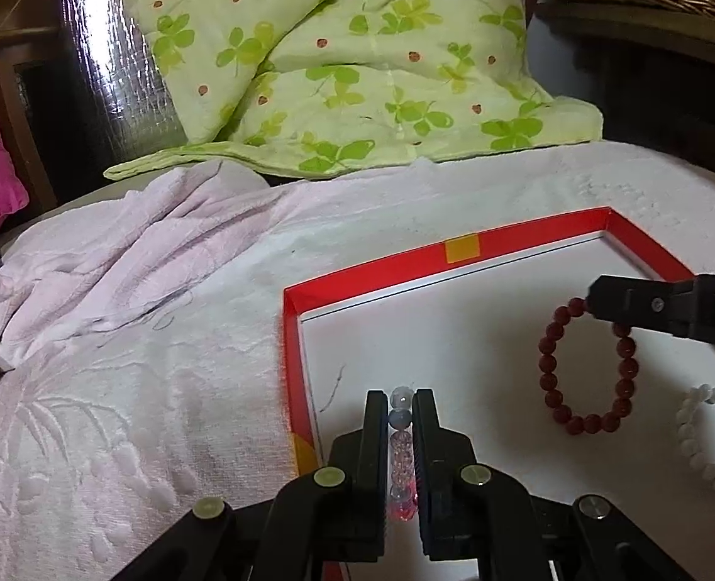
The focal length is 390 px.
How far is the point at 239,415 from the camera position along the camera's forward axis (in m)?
0.22

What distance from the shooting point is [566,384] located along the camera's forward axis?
18.3cm

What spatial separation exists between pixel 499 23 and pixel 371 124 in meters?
0.38

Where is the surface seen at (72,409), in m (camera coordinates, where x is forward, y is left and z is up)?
(0.246, 0.242, -0.095)

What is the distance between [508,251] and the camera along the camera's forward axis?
27.0 centimetres

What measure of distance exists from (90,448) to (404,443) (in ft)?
0.77

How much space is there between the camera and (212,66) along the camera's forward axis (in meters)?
0.58

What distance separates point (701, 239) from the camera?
0.876 feet

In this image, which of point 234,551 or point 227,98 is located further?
point 227,98

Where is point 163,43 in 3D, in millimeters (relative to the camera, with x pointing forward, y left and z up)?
(567, 387, 476)

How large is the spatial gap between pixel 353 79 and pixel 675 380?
0.63 m

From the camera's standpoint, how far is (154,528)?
0.16m

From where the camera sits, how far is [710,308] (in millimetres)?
84

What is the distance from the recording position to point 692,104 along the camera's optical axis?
1.822 ft

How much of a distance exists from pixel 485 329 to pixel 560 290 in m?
0.07

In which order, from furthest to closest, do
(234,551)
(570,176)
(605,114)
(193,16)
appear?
(605,114) > (193,16) > (570,176) > (234,551)

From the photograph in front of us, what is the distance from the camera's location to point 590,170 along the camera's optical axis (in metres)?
0.41

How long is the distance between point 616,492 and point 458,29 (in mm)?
757

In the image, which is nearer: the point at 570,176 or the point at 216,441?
the point at 216,441

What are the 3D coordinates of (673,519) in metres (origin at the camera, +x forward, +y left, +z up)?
(0.109, -0.143, -0.106)

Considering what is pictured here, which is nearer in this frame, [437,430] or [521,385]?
[437,430]

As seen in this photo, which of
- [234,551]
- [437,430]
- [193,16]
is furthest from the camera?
[193,16]

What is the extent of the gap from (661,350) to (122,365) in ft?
1.31
